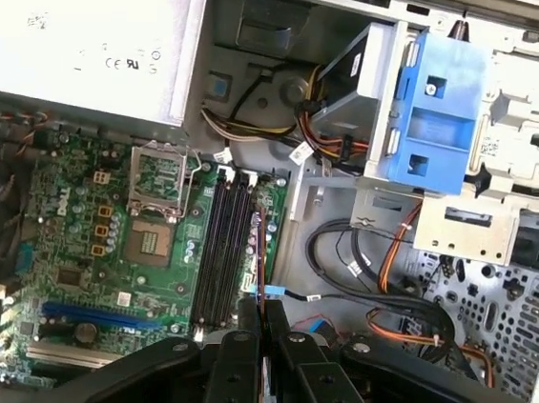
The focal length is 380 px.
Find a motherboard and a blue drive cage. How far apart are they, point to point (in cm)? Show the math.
Motherboard: pixel (139, 248), depth ~ 35.1 cm
Blue drive cage: pixel (440, 90), depth ~ 20.5 cm
Offset across the image ~ 22.6 cm
Depth offset = 35.1 - 20.5 = 14.6 cm
Distance = sqrt(offset across the image**2 + depth offset**2) = sqrt(22.6**2 + 14.6**2) = 26.9 cm
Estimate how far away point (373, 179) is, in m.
0.216
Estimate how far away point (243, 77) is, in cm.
35.5
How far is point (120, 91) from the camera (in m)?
0.204
